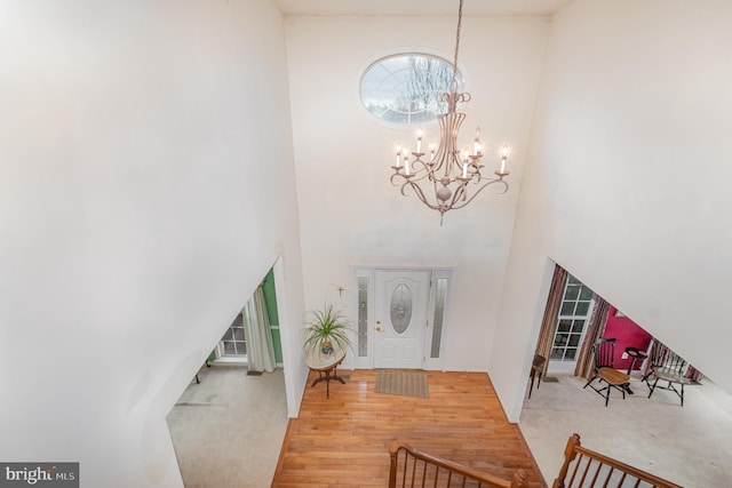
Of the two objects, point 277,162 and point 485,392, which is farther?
point 485,392

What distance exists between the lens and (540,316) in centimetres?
402

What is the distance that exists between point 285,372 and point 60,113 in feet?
12.3

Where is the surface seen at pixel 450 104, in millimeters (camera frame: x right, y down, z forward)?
(562, -932, 2328)

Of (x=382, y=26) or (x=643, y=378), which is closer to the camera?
(x=382, y=26)

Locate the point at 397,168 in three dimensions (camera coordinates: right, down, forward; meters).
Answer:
(0.21, -0.49, 2.27)

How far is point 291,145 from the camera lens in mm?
4250

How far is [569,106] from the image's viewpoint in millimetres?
3375

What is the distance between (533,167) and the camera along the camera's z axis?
4105 mm

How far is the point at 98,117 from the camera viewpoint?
1.35 metres

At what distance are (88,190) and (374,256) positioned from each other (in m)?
3.83

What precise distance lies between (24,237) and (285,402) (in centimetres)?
437

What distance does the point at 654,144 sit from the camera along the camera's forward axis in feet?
7.55

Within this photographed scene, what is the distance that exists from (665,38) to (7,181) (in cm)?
338

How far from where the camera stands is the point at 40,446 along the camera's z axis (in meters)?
1.17

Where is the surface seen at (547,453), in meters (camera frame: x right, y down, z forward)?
(2.18, 2.52, 4.19)

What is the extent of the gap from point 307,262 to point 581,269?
3.35m

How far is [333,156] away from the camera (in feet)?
14.6

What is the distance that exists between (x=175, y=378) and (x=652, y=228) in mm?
3072

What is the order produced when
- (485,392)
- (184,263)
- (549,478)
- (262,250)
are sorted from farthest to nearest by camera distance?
(485,392) > (549,478) > (262,250) > (184,263)

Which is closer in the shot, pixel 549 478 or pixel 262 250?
pixel 262 250

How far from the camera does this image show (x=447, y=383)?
17.3 feet

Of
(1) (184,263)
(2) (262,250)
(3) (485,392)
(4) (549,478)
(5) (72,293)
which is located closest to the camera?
(5) (72,293)
